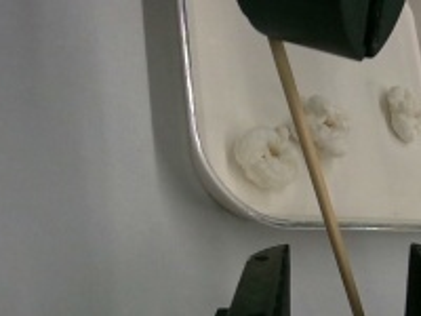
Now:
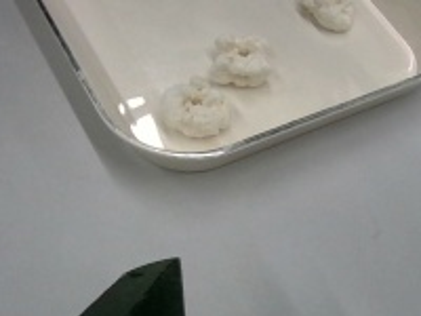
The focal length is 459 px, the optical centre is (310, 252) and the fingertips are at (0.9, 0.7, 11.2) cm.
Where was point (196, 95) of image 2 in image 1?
[278, 148]
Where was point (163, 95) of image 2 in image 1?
[248, 131]
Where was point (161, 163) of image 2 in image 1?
[215, 195]
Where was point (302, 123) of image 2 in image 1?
[354, 227]
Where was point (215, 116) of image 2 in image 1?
[284, 176]
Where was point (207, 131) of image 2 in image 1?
[270, 186]
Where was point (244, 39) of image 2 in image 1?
[335, 111]
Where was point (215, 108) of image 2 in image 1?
[287, 168]
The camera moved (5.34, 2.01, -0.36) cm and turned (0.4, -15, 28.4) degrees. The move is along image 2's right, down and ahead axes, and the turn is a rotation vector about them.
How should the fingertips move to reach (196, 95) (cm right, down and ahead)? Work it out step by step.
In image 1: (278, 148)
Lens distortion: small
With the camera's turn undone = (278, 148) rotated by (-0.4, 15, -28.4) degrees = (349, 150)
Shift in x = 349 - 196 = 153 px
Pixels from centre = 349 - 310 = 39 px
Depth = (focal length * move right - pixels from centre * move ahead) / shift = (459 * 5.34 - 39 * (-0.36)) / 153 = (2451.06 - (-14.04)) / 153 = 2465.1 / 153 = 16.1 cm
Right of the camera = (x - centre x) * depth / focal length = (196 - 310) * 16.1 / 459 = -4.0 cm
Down from the camera = (y - centre y) * depth / focal length = (95 - 252) * 16.1 / 459 = -5.5 cm
From the fingertips = (right, down, depth) - fingertips = (-4.0, -5.5, 16.1) - (0.9, 0.7, 11.2) = (-4.9, -6.2, 4.9) cm
Is that point where the fingertips would close? no
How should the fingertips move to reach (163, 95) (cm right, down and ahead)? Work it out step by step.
In image 1: (248, 131)
Lens distortion: small
With the camera's turn undone = (248, 131) rotated by (-0.4, 15, -28.4) degrees = (315, 151)
Shift in x = 315 - 163 = 152 px
Pixels from centre = 315 - 310 = 5 px
Depth = (focal length * move right - pixels from centre * move ahead) / shift = (459 * 5.34 - 5 * (-0.36)) / 152 = (2451.06 - (-1.8)) / 152 = 2452.86 / 152 = 16.1 cm
Right of the camera = (x - centre x) * depth / focal length = (163 - 310) * 16.1 / 459 = -5.2 cm
Down from the camera = (y - centre y) * depth / focal length = (95 - 252) * 16.1 / 459 = -5.5 cm
From the fingertips = (right, down, depth) - fingertips = (-5.2, -5.5, 16.1) - (0.9, 0.7, 11.2) = (-6.1, -6.2, 4.9) cm
Is that point where the fingertips would close? no
